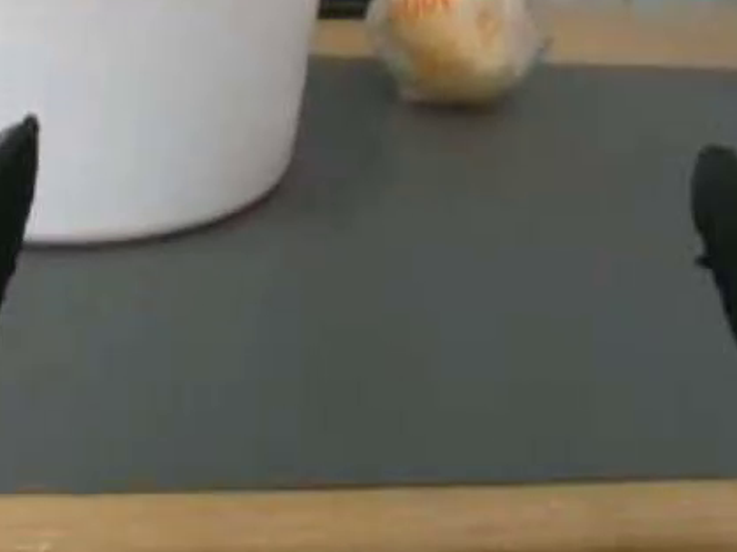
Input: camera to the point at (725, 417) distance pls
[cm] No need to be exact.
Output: 28
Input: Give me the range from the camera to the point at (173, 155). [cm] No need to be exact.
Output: 32
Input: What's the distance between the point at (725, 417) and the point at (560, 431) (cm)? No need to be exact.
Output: 5
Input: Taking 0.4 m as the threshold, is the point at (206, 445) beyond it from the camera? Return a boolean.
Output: False
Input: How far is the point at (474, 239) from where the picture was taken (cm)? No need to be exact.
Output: 36
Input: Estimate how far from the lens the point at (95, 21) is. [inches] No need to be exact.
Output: 11
